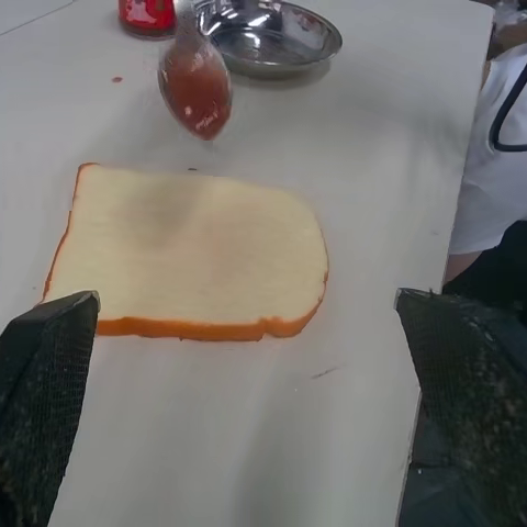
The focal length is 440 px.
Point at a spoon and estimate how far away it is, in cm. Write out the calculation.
Pixel: (194, 77)
Endpoints: (159, 86), (219, 56)
Apparent size = √((219 − 159)² + (86 − 56)²) = 67 px
Real size ≈ 2.5 cm
Depth = focal length × real size / apparent size = 440 × 2.5 / 67 = 16.4 cm
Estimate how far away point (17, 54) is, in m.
0.352
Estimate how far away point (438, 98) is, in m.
0.381
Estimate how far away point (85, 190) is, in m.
0.239
